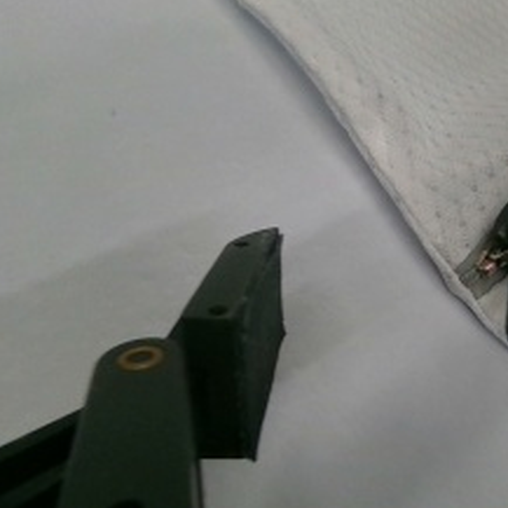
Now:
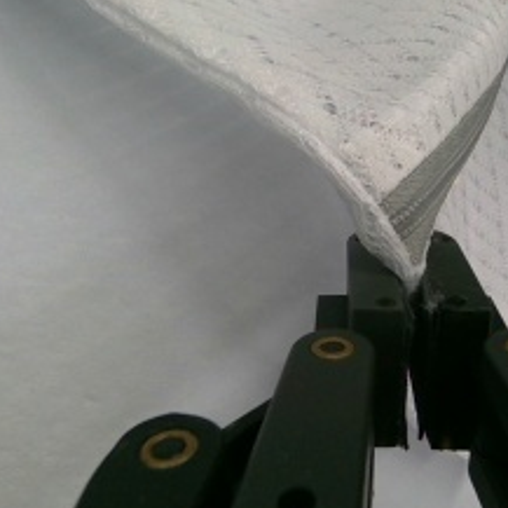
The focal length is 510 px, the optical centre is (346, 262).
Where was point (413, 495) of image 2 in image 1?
out of view
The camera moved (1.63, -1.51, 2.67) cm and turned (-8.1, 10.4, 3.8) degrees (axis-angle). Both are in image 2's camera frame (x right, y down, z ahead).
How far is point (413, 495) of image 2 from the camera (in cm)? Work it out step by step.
Match in image 1: out of view, so can't triangulate
Depth ≈ 12.3 cm
